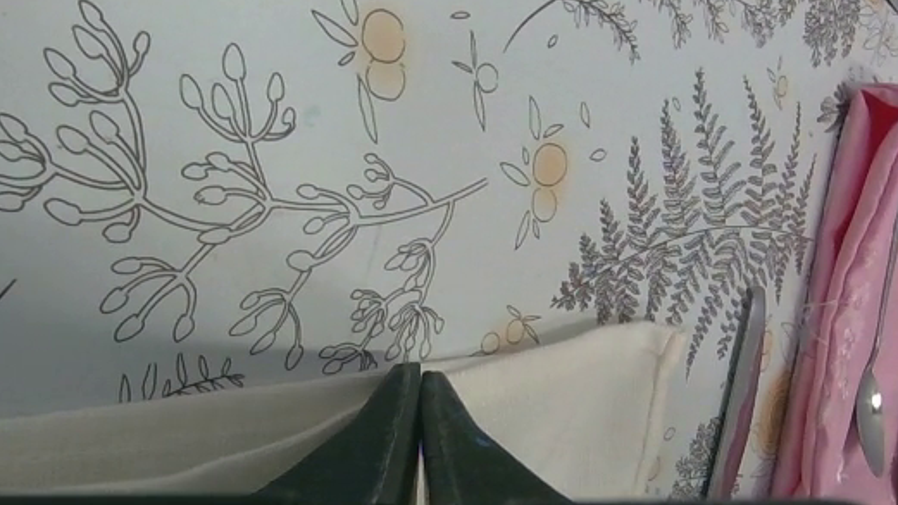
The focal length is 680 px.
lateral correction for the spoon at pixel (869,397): right
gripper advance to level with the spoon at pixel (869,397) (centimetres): 10
